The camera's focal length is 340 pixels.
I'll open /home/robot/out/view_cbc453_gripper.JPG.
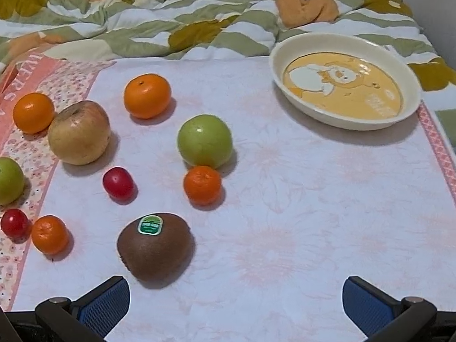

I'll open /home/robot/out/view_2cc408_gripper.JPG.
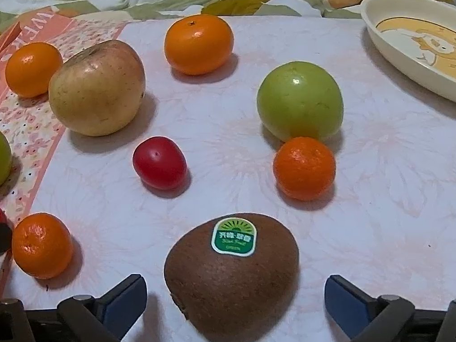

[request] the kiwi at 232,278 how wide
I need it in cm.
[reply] ~6.1 centimeters.
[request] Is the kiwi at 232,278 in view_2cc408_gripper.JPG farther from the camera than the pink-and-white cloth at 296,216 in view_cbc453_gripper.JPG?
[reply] No.
